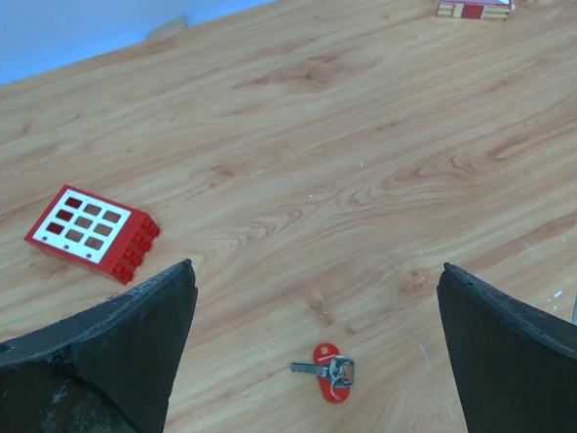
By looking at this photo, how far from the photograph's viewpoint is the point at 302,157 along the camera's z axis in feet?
1.48

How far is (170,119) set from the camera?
0.49 m

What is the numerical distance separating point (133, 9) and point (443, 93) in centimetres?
39.8

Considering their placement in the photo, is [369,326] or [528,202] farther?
[528,202]

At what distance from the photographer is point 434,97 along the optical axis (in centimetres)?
47.0

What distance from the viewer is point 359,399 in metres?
0.33

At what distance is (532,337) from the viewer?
8.2 cm

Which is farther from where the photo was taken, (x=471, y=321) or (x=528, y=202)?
(x=528, y=202)

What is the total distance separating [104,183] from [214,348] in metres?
0.22

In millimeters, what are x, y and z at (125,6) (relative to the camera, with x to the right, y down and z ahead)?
(-201, -261, 539)

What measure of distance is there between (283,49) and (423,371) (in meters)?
0.41

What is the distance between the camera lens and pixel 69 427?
0.08 meters

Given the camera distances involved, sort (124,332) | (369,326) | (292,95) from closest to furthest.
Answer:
(124,332), (369,326), (292,95)

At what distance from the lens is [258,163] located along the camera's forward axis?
0.45 metres

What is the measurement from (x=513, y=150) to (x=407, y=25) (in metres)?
0.22

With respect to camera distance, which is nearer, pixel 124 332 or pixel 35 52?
pixel 124 332

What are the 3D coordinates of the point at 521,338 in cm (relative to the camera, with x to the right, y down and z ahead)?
(5.0, 2.6, 8.5)

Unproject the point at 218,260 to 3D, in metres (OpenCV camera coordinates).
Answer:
(-0.065, 0.042, 0.404)

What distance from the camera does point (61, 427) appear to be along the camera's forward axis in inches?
2.90

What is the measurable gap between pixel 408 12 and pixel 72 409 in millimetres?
587

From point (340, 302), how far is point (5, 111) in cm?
46.2

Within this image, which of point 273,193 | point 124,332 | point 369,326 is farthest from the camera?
point 273,193

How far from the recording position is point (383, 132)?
1.491 ft
